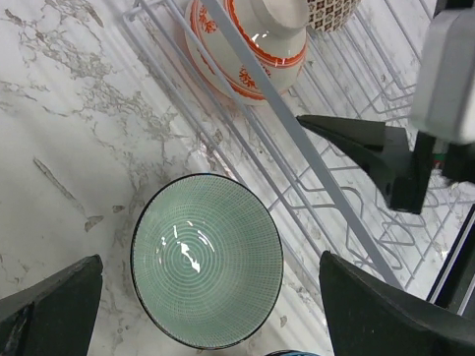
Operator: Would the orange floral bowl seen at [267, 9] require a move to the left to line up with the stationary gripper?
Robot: Yes.
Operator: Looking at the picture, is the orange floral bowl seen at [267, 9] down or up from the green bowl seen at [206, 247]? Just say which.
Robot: up
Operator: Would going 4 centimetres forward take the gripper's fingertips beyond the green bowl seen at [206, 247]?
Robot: No.
